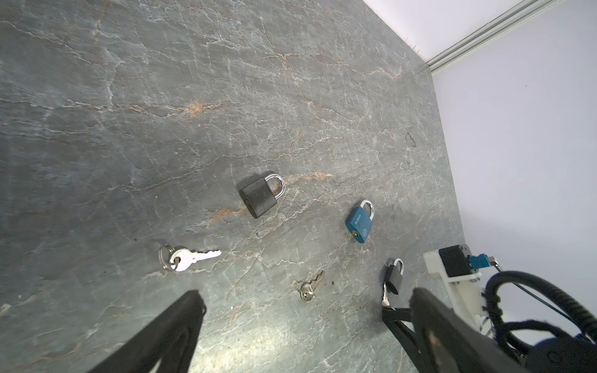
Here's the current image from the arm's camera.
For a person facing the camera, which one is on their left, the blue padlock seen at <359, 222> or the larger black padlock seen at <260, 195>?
The blue padlock.

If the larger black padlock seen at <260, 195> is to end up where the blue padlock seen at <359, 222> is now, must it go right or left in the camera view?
Right.

